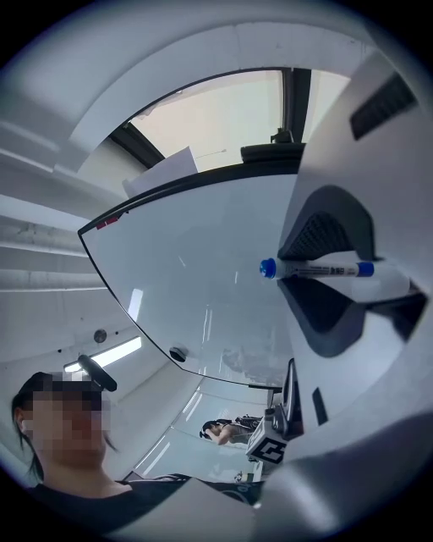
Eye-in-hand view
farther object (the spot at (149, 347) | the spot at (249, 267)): The spot at (149, 347)
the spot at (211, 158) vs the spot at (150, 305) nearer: The spot at (150, 305)
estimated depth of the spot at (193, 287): 29.7cm
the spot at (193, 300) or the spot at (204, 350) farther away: The spot at (204, 350)
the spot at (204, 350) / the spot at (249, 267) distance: 46.8cm
